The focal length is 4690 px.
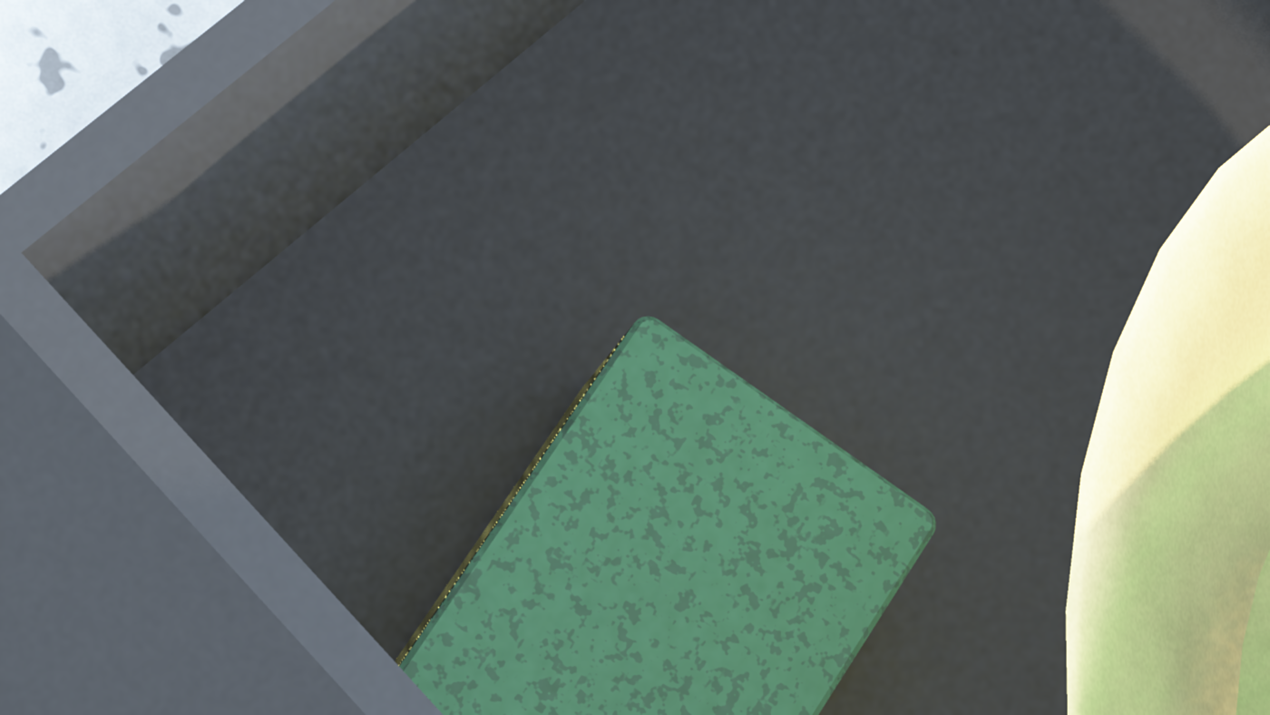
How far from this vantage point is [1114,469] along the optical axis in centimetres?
67.4

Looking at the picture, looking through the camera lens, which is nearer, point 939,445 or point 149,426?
point 149,426

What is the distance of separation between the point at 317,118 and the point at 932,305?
16.2 cm

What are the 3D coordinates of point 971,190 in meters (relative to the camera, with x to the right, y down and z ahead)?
(0.062, -0.031, 0.868)

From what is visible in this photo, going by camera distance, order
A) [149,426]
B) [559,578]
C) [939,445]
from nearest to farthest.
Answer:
1. [149,426]
2. [559,578]
3. [939,445]

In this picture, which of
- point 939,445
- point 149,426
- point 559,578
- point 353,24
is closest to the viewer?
point 149,426

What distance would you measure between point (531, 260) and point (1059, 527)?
0.108 metres

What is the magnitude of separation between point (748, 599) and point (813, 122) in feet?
0.372

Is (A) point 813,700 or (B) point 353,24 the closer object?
(B) point 353,24

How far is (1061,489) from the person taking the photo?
2.802 feet

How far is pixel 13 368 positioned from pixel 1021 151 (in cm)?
27.8

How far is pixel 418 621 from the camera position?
81.5cm

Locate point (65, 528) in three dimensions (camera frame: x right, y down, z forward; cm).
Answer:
(-8.2, 2.5, 67.7)

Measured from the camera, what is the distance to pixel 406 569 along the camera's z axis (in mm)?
817

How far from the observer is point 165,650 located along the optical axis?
0.679 meters

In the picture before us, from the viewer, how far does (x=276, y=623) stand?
25.01 inches

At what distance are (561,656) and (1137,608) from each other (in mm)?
133

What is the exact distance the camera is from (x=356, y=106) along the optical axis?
75.8 centimetres

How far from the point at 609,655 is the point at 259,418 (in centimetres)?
8.2

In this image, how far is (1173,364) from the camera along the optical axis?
69.1 centimetres

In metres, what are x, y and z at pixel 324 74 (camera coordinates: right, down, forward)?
(-0.047, -0.043, 0.709)

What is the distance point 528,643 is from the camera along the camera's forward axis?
0.777 m
